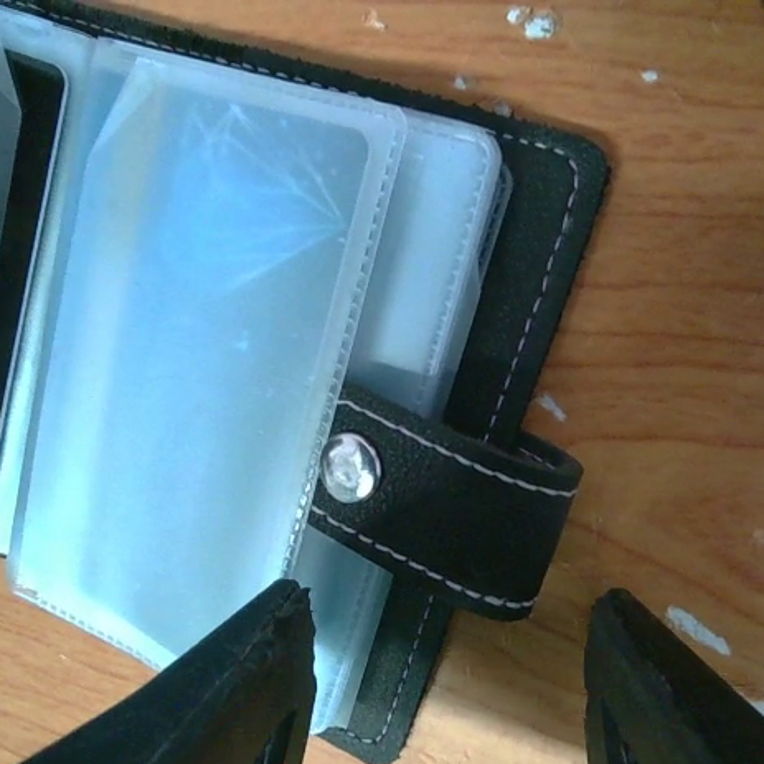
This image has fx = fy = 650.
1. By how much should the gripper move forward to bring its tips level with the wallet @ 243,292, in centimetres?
1.8cm
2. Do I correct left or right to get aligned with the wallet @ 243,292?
left
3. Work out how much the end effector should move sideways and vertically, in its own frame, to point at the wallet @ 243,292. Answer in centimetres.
left: 3.1cm / up: 4.3cm
